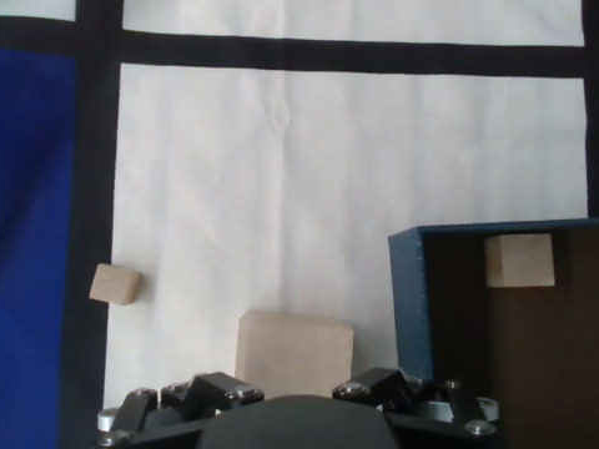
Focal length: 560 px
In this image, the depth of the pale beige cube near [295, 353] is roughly 28.2 cm.
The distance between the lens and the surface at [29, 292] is 33.5 cm.
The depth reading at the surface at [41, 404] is 33.0 cm.
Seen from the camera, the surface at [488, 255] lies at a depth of 33.6 cm.
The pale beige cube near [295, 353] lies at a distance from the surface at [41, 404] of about 15.9 cm.
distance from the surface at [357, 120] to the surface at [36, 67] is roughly 19.6 cm
